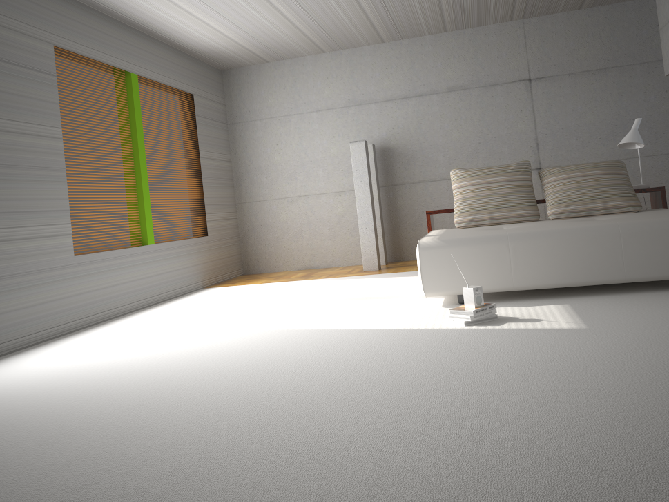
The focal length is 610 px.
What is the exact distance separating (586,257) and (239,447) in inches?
122

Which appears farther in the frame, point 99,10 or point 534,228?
point 99,10

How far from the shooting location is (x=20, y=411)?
10.2 feet

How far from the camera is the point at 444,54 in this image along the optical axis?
836 centimetres

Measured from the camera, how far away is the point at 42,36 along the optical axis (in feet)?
17.3

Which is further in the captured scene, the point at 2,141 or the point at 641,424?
the point at 2,141

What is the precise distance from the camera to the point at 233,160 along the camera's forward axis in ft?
30.3

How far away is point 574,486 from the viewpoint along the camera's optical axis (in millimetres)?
1735

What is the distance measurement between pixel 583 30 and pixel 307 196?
4.43 m

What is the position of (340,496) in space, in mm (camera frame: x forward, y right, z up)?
(1832, 16, -705)

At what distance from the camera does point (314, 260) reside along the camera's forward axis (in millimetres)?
9064

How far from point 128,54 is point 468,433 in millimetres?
5926

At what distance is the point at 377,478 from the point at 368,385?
3.19 feet

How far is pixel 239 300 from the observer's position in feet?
21.0

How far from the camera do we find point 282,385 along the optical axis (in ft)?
9.99

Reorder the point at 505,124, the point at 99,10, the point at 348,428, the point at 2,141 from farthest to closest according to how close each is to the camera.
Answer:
the point at 505,124 > the point at 99,10 > the point at 2,141 > the point at 348,428

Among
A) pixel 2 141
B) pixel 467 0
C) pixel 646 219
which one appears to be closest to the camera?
pixel 646 219

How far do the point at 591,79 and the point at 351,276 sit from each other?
4.15 m

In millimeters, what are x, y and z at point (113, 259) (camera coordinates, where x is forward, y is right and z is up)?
(6126, -2207, -80)

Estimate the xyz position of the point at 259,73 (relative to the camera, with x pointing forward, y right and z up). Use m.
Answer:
(9.01, -1.12, 2.67)

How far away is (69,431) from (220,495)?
1.11m

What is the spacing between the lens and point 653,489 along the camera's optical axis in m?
1.67

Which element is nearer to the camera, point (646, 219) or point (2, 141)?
point (646, 219)
